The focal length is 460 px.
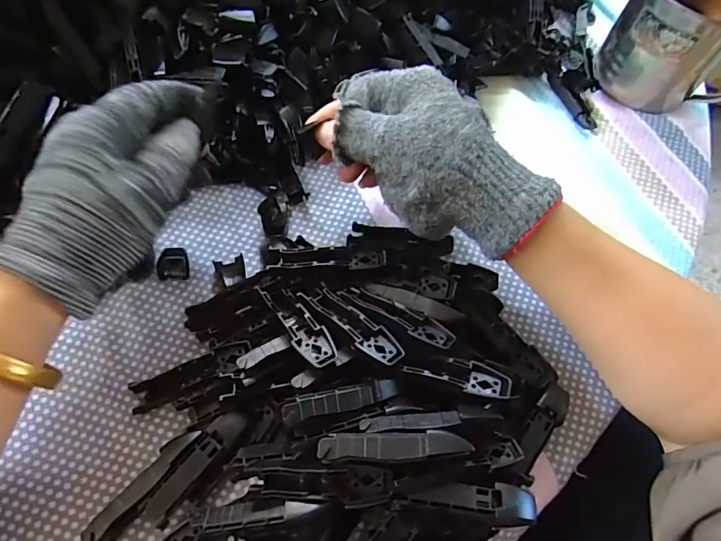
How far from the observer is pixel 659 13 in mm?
361

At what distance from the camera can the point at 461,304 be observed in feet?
0.947

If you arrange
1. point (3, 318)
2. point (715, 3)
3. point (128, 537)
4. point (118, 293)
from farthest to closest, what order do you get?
point (715, 3), point (118, 293), point (128, 537), point (3, 318)

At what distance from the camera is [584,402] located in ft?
0.924

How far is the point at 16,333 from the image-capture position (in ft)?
0.662

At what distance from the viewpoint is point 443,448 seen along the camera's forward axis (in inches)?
8.01

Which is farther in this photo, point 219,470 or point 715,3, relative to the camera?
point 715,3

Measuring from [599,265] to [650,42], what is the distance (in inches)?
9.27

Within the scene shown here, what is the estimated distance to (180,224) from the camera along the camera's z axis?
1.065 ft

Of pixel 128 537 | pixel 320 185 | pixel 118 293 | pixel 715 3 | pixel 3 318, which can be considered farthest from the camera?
pixel 715 3

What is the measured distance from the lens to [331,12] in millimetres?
350

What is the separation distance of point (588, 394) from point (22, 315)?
0.304 metres

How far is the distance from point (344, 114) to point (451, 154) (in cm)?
6.1

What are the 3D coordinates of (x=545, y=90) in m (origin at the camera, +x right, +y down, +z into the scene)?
(0.164, -0.159, 0.408)

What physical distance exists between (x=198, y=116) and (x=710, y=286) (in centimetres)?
146.3

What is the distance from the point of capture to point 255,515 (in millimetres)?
221

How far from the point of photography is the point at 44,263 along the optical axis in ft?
0.647

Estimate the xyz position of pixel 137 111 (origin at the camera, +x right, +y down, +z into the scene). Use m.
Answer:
(-0.110, -0.079, 0.235)

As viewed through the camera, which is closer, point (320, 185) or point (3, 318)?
point (3, 318)

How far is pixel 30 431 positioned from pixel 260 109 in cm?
24.0

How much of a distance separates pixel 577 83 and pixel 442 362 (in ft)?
0.960

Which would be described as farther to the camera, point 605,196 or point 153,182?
point 605,196

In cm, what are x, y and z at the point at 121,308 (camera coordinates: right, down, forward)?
(-14.8, 2.3, 29.2)
